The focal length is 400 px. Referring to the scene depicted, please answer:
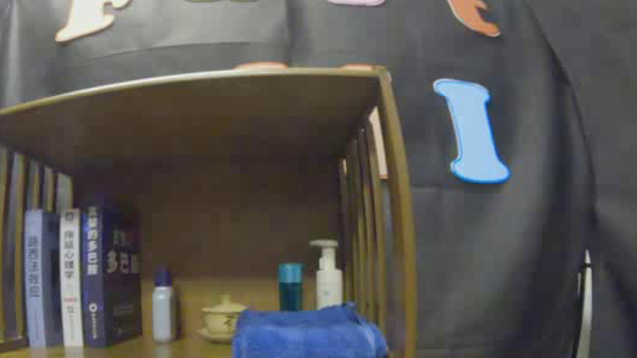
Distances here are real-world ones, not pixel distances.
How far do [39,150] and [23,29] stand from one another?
0.703 meters

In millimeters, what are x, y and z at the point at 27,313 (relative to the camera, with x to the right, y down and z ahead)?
(-456, 213, 469)

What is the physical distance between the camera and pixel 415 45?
98.1cm

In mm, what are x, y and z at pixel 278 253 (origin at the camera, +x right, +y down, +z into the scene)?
(-75, 161, 735)

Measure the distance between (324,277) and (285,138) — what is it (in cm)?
27.0

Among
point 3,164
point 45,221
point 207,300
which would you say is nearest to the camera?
point 3,164

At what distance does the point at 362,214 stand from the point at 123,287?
0.423 m

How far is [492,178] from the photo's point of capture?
89.4cm

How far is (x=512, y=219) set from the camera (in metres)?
0.869

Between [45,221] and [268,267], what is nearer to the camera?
[45,221]

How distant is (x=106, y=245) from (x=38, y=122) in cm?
25.6

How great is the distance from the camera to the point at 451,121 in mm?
926

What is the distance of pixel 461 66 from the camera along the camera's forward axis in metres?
0.984

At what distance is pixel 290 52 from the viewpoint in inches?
35.92

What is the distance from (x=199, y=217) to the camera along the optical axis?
0.742 metres

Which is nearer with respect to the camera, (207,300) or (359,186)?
(359,186)

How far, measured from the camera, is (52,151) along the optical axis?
22.43 inches

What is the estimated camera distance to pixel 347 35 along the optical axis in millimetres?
957

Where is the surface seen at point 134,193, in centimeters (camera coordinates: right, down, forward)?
(-36.4, 1.7, 74.6)

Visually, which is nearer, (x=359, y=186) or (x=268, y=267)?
(x=359, y=186)

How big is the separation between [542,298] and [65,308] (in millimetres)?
1015

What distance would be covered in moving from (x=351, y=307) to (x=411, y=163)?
0.448 metres

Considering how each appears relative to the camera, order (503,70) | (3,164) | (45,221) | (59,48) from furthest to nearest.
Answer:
(503,70) → (59,48) → (45,221) → (3,164)
